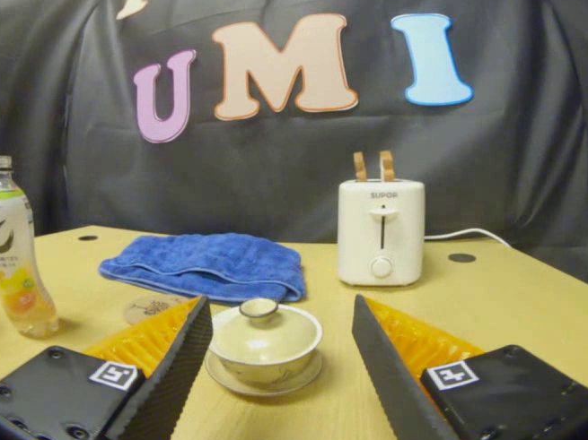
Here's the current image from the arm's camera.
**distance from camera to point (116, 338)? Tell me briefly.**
About 3.7 inches from the camera.

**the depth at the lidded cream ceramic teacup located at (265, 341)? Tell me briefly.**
The lidded cream ceramic teacup located at (265, 341) sits about 7.9 inches away.

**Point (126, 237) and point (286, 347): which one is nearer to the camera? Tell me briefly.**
Point (286, 347) is nearer.

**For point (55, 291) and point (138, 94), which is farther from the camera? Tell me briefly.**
Point (138, 94) is farther.

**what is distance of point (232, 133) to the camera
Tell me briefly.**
That's 30.2 inches.

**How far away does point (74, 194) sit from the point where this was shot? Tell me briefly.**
Somewhere near 31.8 inches.

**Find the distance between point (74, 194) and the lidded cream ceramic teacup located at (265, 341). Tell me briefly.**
approx 39.0 inches

